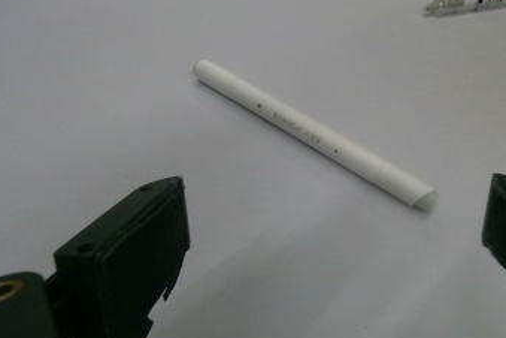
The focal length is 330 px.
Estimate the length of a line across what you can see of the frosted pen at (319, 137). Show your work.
True size ≈ 14.4 cm
Edges: (194, 66), (433, 202)
Apparent size = sqrt((433 - 194)^2 + (202 - 66)^2) = 275 px
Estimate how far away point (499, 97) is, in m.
0.213
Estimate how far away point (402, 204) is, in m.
0.155
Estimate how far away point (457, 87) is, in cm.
21.4
